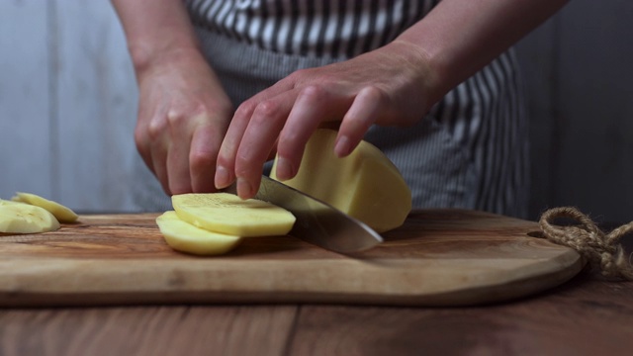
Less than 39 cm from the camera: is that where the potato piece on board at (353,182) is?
no
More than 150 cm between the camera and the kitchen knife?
no
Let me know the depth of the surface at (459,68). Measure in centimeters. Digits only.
86.4
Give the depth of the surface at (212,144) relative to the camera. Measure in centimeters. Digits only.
87.0
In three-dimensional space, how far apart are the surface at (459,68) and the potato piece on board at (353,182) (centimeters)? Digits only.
14.7
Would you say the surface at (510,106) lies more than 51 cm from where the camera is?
yes
